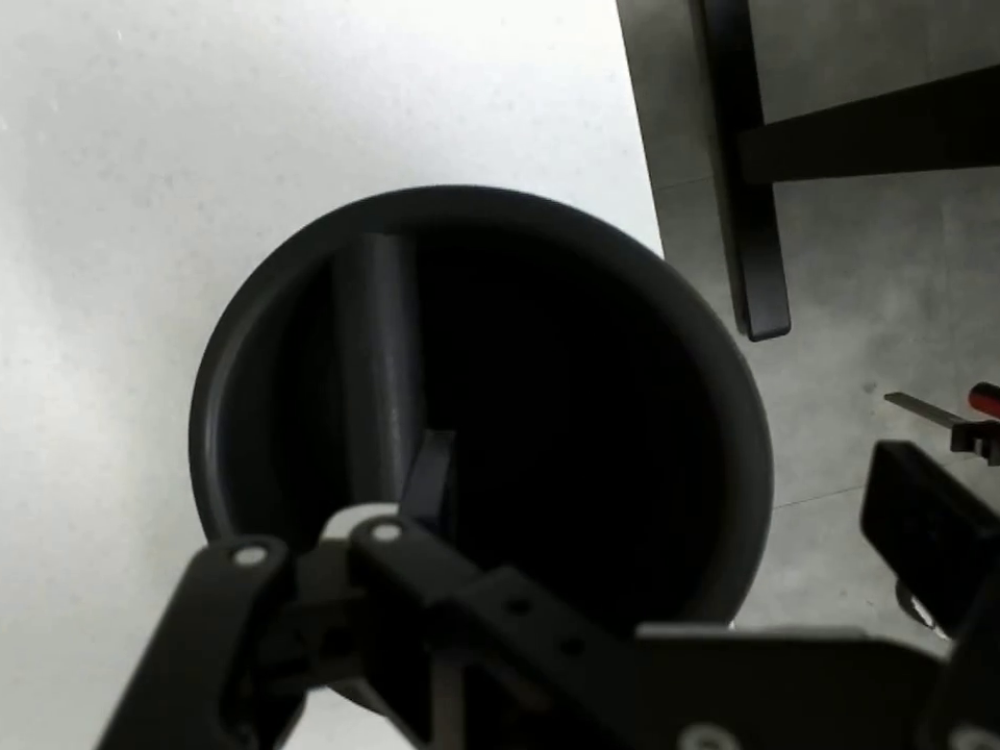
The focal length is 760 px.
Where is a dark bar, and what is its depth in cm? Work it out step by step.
Position in the image: (378, 366)
Endpoints: (340, 370), (422, 364)
Apparent size = sqrt((422 - 340)**2 + (370 - 364)**2) = 82 px
Real size ~ 2.4 cm
Depth = focal length * real size / apparent size = 760 * 2.4 / 82 = 22.2 cm
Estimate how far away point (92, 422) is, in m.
0.38
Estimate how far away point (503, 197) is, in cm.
20.8
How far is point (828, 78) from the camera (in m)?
1.25
